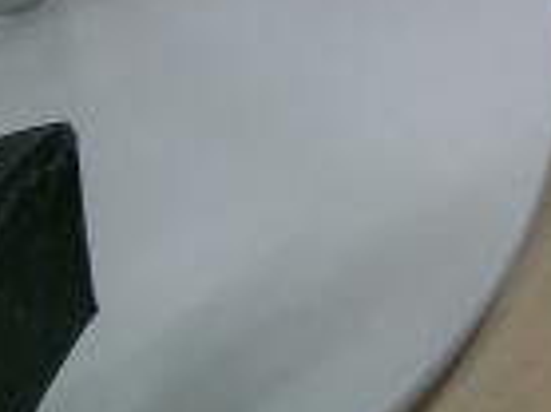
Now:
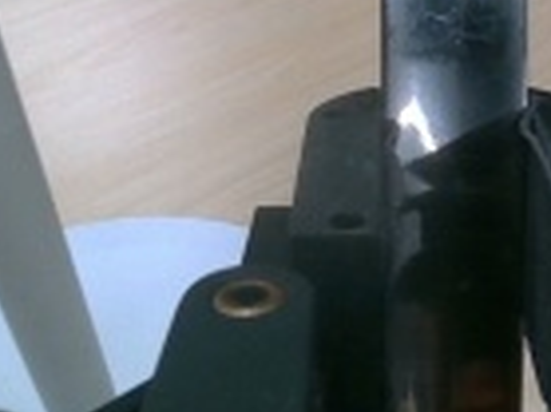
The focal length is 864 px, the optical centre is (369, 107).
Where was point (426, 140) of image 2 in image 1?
moved
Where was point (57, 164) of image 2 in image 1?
out of view
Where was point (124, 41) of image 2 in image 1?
out of view
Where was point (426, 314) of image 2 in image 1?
moved
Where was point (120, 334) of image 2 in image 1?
out of view
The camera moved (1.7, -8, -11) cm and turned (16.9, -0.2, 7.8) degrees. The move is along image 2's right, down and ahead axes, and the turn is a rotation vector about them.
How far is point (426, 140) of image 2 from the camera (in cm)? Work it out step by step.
Match in image 1: it moved, so can't triangulate
Depth by eye ≈ 8.9 cm
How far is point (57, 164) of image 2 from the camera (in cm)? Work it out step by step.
Match in image 1: out of view, so can't triangulate
Depth by eye ≈ 38.2 cm
